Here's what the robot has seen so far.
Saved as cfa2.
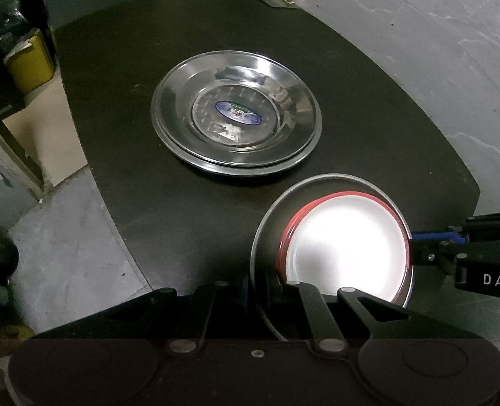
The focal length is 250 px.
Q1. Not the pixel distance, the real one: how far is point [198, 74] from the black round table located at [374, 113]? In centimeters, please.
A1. Looks like 24.2 cm.

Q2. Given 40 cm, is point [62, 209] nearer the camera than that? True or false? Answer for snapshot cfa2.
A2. False

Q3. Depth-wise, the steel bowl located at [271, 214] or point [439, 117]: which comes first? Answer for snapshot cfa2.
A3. The steel bowl located at [271, 214], by the look of it.

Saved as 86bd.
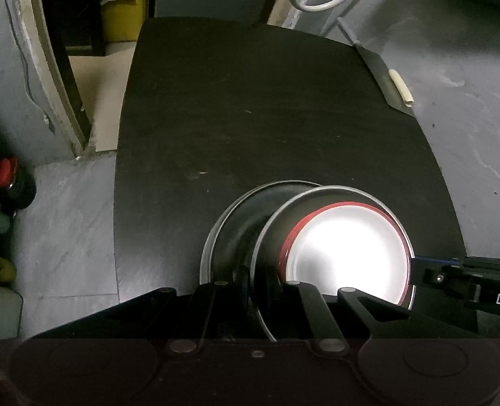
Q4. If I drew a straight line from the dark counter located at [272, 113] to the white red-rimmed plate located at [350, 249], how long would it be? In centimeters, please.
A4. 19.3 cm

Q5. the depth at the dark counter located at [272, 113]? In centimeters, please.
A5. Its depth is about 28.7 cm.

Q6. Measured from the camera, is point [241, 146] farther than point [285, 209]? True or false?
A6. True

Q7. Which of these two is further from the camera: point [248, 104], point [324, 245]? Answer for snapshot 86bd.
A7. Point [248, 104], by depth.

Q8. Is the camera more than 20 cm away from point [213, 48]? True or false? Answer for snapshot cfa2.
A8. True

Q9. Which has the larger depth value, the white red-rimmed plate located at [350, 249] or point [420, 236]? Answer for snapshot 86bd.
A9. Point [420, 236] is farther.

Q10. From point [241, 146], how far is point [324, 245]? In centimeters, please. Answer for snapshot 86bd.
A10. Just about 14.5 cm.

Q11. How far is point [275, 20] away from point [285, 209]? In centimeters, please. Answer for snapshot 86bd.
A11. 70.7 cm or so.

